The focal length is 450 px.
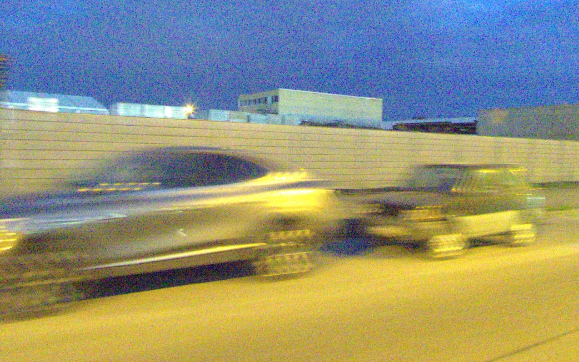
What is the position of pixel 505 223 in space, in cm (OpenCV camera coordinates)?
(367, 70, 785)

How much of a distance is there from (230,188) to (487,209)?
455 cm

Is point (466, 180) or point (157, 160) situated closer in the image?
point (157, 160)

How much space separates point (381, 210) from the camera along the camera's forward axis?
23.4 ft

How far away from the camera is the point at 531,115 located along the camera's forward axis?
42.8m

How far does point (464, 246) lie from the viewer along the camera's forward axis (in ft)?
24.5

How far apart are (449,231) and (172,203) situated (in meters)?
4.30

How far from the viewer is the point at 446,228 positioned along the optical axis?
6855 millimetres

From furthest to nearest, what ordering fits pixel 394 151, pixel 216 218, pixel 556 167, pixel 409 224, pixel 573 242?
pixel 556 167
pixel 394 151
pixel 573 242
pixel 409 224
pixel 216 218

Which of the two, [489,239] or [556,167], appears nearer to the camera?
[489,239]

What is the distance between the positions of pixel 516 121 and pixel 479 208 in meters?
41.9

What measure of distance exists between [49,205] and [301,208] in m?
2.75

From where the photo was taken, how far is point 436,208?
21.8 feet

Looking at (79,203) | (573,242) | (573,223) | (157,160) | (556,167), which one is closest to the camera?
(79,203)

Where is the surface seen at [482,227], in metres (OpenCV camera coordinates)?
(3.11, 0.71, 7.42)

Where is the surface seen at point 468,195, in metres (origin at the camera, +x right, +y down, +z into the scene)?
(2.79, 0.21, 7.15)

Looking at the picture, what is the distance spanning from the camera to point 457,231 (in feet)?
22.9

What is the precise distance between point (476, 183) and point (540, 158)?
51.7ft

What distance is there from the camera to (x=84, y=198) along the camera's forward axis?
4172 mm

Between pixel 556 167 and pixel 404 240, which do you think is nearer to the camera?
pixel 404 240

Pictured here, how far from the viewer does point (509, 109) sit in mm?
44596

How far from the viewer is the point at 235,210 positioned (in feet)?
16.6

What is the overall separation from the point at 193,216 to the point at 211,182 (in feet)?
1.34
